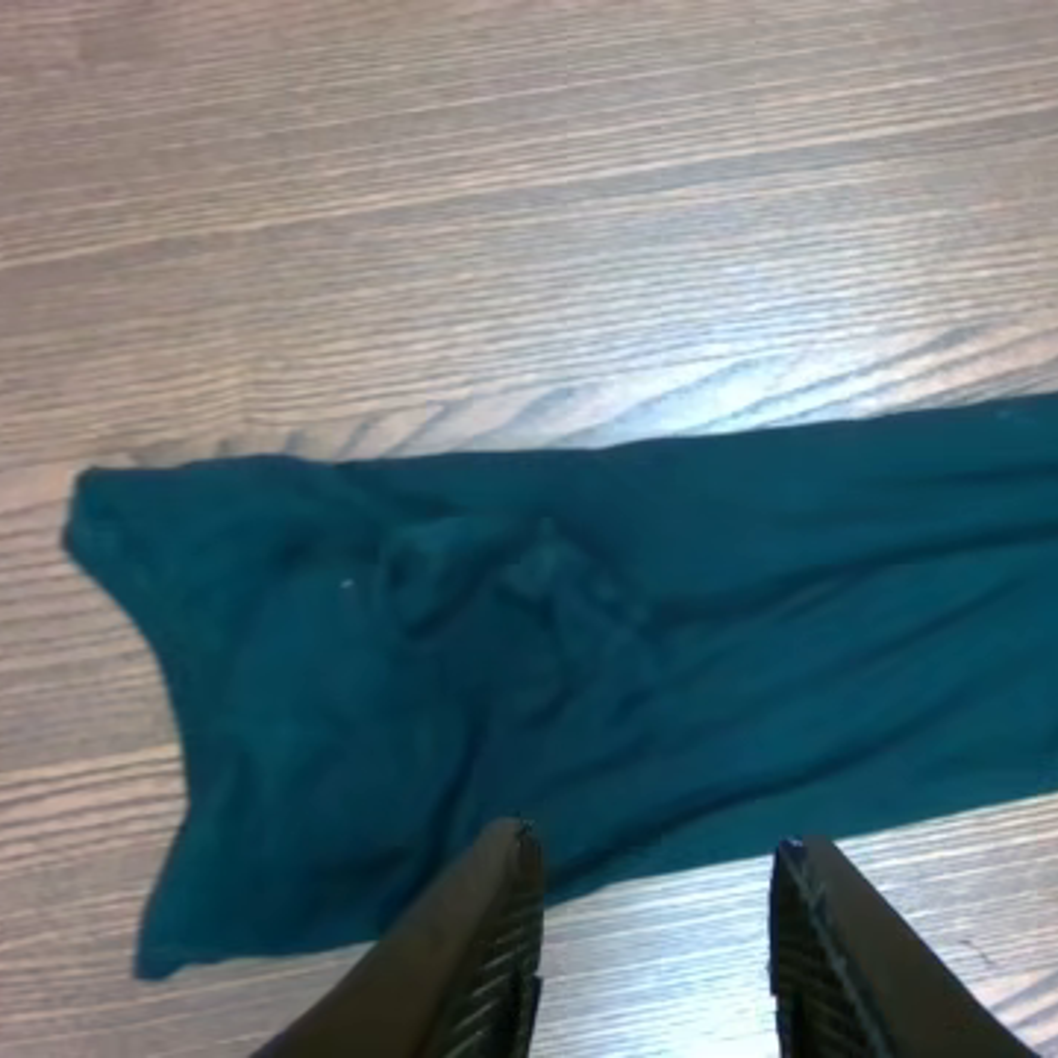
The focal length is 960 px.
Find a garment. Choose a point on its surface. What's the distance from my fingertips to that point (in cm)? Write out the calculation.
Where the fingertips would meet: pixel (654, 868), depth: about 9.5 cm
Garment: pixel (900, 589), depth: about 41.5 cm
Forward = object depth - fingertip depth = 41.5 - 9.5 = 32.0 cm
Right of the fingertips: about 10.4 cm
Down from the fingertips: about -0.8 cm
Straight-line distance = sqrt(forward^2 + right^2 + down^2) = sqrt(32.0^2 + 10.4^2 + (-0.8)^2) = 33.7 cm
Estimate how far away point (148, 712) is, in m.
0.388
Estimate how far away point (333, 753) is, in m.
0.385
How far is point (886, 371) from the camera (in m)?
0.426
